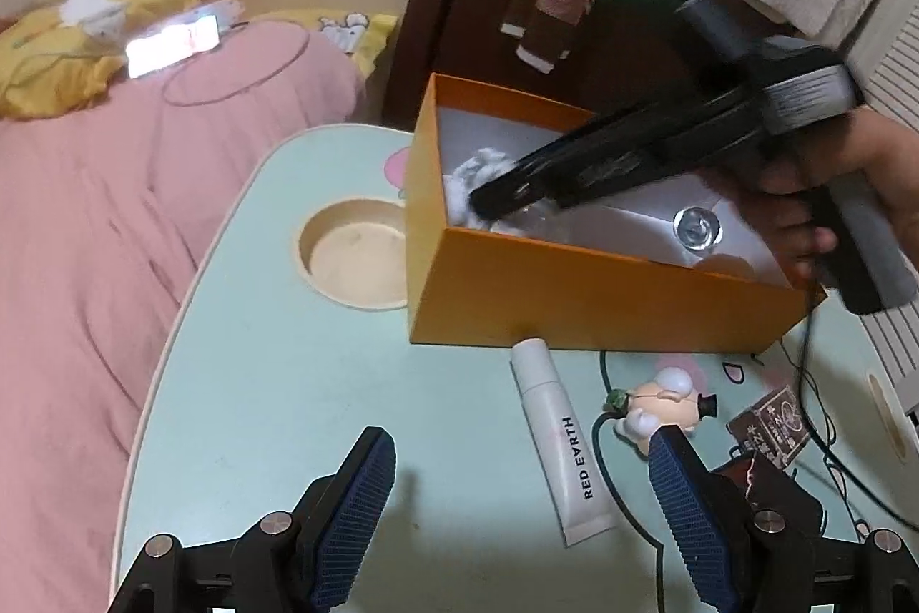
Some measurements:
> How wide must the gripper open to fit around the white Red Earth tube at (558, 448) (inches)? Format: JSON
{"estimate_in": 0.8}
> If you measured straight from the mint table at (272, 405) to the small figurine at (659, 405) with a ruler, what would you get (inches)? Format: JSON
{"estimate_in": 6.1}
> Which is closest to the camera between the small figurine at (659, 405) and the tissue at (476, 169)? Format: JSON
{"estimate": "small figurine"}
> How far off is the brown packet at (773, 423) from whoever took this picture (inches)? Format: JSON
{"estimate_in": 8.0}
> What is the depth value of the orange box at (580, 297) (inches)? Format: JSON
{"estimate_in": 7.0}
> need distance the orange box at (580, 297) to the white Red Earth tube at (558, 448)
Report lengths in inches. Format: JSON
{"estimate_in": 2.4}
